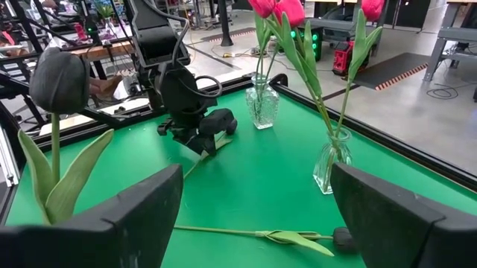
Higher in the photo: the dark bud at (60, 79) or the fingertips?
the dark bud at (60, 79)
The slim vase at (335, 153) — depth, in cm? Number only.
41.4
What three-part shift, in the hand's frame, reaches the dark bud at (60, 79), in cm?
13.0 to the left, 3.3 up, 6.9 forward
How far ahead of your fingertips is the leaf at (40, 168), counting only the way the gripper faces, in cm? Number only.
6.4
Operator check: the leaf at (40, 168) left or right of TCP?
left
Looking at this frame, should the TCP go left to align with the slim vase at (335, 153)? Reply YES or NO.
NO
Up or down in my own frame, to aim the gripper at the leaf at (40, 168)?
down
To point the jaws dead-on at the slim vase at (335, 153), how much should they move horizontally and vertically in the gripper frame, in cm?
15.6 to the right, 12.2 down
